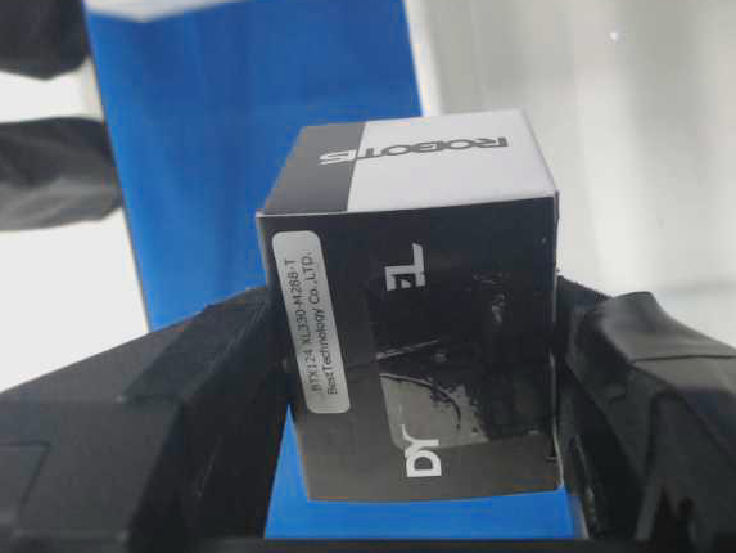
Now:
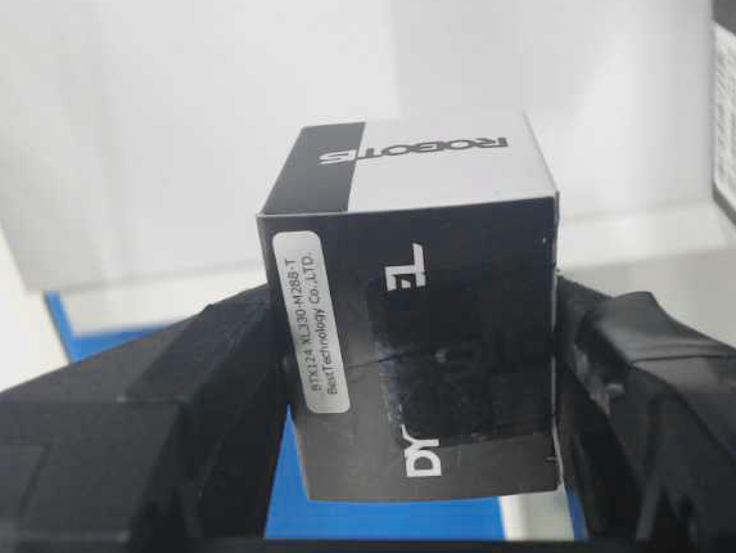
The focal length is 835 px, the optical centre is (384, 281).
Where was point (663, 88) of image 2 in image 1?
out of view
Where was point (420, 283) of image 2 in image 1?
moved
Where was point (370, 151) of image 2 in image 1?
moved
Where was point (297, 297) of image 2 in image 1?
moved
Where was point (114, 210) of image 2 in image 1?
out of view
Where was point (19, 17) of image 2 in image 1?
out of view
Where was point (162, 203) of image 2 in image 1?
out of view
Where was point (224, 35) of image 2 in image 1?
out of view
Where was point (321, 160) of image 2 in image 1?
moved
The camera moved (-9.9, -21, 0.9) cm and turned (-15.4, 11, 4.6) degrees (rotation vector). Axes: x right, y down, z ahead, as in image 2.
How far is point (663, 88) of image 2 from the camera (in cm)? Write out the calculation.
Match in image 1: out of view, so can't triangulate
Depth by eye ≈ 23.5 cm
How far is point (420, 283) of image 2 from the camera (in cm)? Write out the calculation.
Match in image 1: it moved, so can't triangulate
Depth by eye ≈ 13.4 cm
